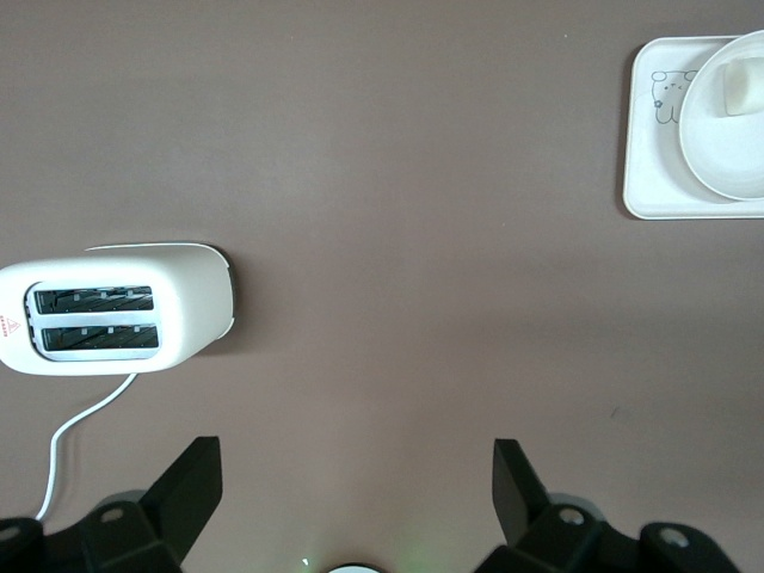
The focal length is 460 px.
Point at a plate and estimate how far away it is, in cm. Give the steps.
Location: (722, 146)
Opposite edges: (721, 48), (721, 195)
Size in pixels = 195 − 48 = 147 px
Real size ≈ 17.7 cm
Depth = focal length × real size ÷ size in pixels = 460 × 17.7 ÷ 147 = 55.4 cm
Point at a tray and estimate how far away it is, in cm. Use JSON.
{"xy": [661, 190], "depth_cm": 60.2}
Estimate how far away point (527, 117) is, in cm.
59.2
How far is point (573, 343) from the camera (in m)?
0.644
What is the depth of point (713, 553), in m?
0.092
